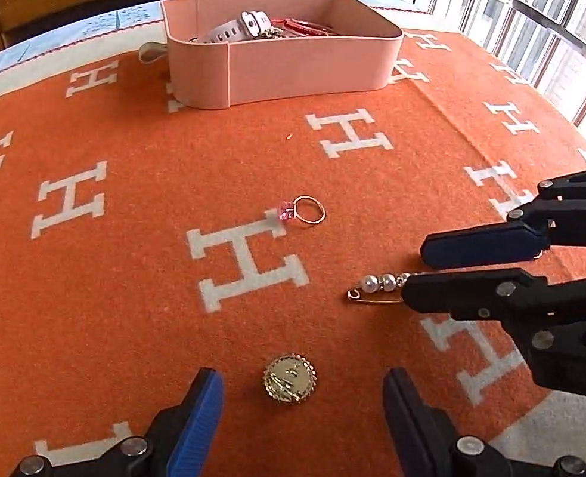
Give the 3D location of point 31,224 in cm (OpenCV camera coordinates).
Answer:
(-14.6, -1.2, 16.7)

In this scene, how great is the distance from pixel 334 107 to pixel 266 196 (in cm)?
10.0

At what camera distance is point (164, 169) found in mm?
195

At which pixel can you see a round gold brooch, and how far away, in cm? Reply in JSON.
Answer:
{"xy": [288, 379], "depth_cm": 12.9}

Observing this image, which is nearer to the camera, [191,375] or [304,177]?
[191,375]

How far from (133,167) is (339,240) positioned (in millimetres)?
123

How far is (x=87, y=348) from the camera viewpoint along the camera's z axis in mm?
132

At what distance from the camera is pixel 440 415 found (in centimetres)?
8.3

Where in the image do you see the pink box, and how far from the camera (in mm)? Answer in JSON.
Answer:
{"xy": [315, 59], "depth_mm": 228}

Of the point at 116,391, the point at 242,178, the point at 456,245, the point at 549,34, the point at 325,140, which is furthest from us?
the point at 549,34

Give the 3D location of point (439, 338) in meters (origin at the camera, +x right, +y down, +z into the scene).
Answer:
(0.064, 0.043, 0.147)

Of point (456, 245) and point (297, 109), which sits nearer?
point (456, 245)

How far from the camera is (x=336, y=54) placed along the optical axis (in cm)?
22.9

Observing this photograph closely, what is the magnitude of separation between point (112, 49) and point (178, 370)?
0.322 meters

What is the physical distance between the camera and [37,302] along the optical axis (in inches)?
5.54

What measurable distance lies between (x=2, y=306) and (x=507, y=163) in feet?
1.068

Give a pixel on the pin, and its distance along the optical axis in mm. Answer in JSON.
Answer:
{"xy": [379, 288], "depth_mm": 157}

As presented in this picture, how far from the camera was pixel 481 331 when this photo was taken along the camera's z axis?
150 millimetres

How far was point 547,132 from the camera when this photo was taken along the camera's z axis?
0.908 ft

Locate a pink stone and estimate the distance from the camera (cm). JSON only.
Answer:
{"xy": [304, 210], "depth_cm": 18.4}

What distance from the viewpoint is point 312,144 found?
0.709 ft
